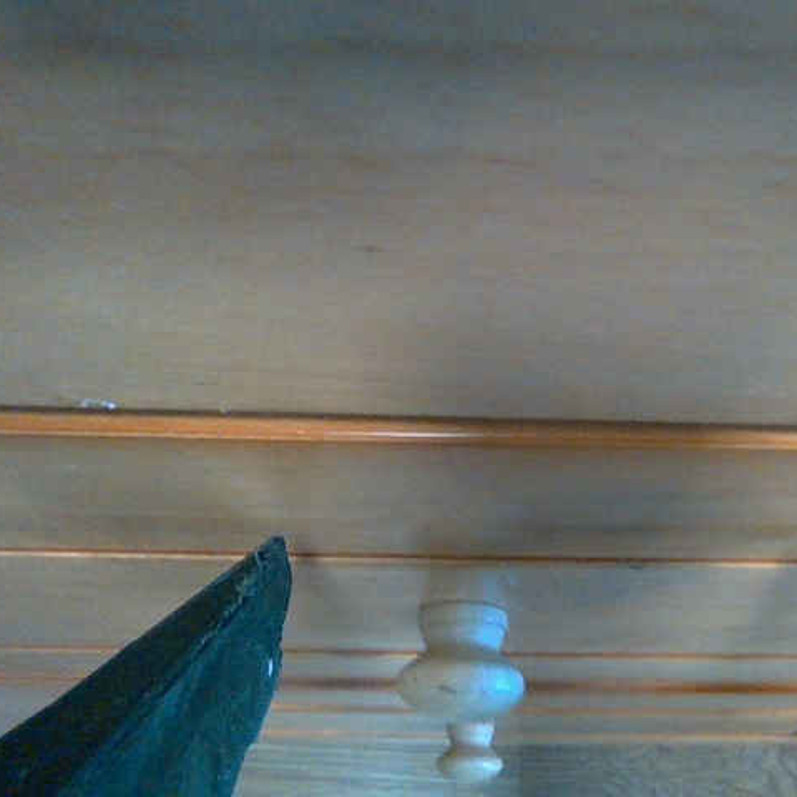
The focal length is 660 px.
Would you say the knob at 462,679 is left or right of the gripper?
Left, no doubt.
I'd like to know the vertical offset, gripper frame, from my fingers' line to the knob at 462,679. (Unit: inches)
Go 1.3 inches down.
